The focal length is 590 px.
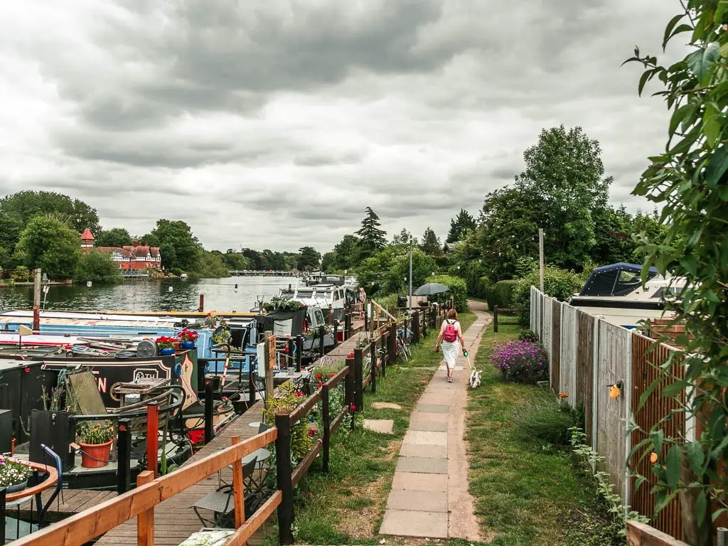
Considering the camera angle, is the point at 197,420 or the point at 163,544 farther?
the point at 197,420

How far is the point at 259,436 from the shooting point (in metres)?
4.61

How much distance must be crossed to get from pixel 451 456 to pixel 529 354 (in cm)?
505

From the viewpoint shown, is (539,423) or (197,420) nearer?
(539,423)

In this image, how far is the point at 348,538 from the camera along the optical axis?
489 centimetres

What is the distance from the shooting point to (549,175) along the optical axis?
132ft

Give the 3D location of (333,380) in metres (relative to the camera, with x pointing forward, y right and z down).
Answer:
(6.91, -0.36, 1.26)

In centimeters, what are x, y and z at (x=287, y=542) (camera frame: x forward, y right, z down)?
(484, -62, 220)

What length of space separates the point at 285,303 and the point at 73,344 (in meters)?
5.91

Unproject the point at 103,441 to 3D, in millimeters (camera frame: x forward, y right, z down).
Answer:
(8047, -3538, 2283)

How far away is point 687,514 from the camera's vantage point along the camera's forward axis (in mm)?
2842

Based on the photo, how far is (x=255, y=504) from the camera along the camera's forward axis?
17.0 feet

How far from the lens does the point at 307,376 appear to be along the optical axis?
9.91 metres

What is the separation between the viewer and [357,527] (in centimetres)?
515

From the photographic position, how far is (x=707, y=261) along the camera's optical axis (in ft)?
5.93

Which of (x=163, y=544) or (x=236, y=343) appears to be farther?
(x=236, y=343)

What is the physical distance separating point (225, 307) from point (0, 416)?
53.4m

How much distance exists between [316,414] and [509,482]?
8.17ft

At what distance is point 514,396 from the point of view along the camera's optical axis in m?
10.5

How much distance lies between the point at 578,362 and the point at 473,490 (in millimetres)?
2674

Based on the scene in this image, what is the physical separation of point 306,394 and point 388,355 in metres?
5.50

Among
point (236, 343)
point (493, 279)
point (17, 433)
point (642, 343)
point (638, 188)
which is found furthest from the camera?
point (493, 279)

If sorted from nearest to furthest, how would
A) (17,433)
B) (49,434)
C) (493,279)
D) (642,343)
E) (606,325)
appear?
(642,343) < (606,325) < (49,434) < (17,433) < (493,279)
